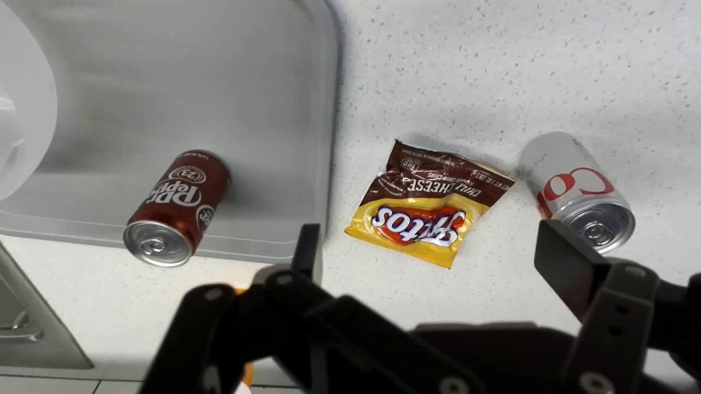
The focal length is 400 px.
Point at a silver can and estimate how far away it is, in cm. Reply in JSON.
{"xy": [572, 189], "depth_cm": 29.3}
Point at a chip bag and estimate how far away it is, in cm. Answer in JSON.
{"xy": [432, 202], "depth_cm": 37.5}
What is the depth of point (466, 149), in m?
0.374
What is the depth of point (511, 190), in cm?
40.0
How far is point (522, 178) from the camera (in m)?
0.391
